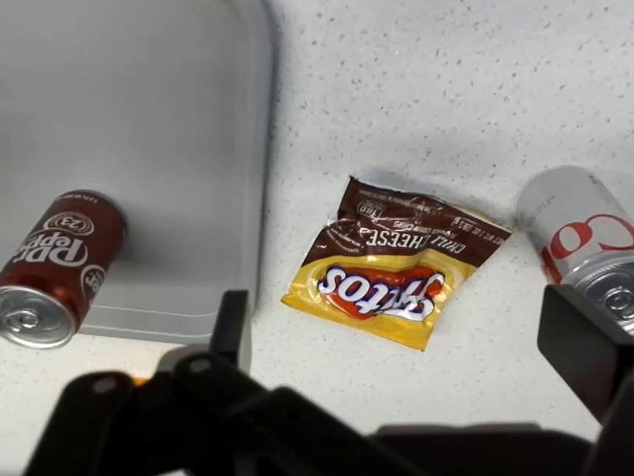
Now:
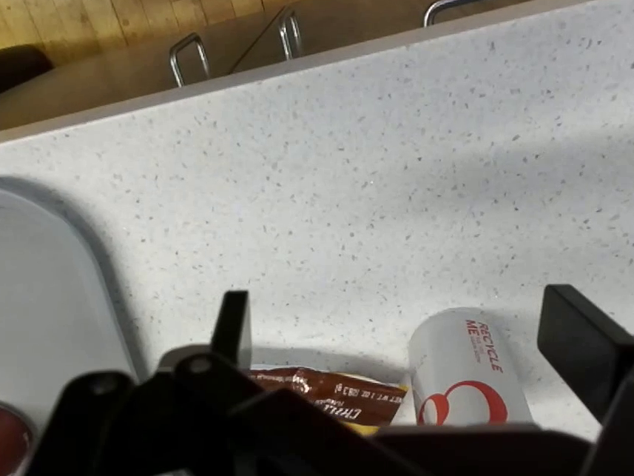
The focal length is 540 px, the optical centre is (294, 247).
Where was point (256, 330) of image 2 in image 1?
[386, 158]
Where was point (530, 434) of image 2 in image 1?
on the gripper
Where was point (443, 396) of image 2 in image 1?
[583, 224]
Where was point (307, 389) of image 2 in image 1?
[429, 217]
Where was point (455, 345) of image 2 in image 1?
[583, 190]
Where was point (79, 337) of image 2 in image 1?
[211, 137]
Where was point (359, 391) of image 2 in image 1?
[471, 227]
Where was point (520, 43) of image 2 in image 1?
out of view
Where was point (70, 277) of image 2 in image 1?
[227, 69]
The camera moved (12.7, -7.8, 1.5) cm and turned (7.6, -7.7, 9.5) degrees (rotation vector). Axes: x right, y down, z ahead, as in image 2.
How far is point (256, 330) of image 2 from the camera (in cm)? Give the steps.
Same point in image 1: (386, 158)
Lens distortion: small
With the camera's turn undone = (386, 158) rotated by (-7.6, 7.7, -9.5) degrees = (450, 208)
Parallax in x = 450 - 256 = 194 px
Pixels from centre = 450 - 294 = 156 px
Depth = (focal length × move right - pixels from centre × move ahead) / parallax = (540 × 12.7 - 156 × 1.5) / 194 = (6858 - 234) / 194 = 6624 / 194 = 34.1 cm
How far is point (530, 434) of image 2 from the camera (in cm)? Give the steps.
Same point in image 1: it moves with the camera, so can't triangulate
Estimated depth ≈ 9.2 cm
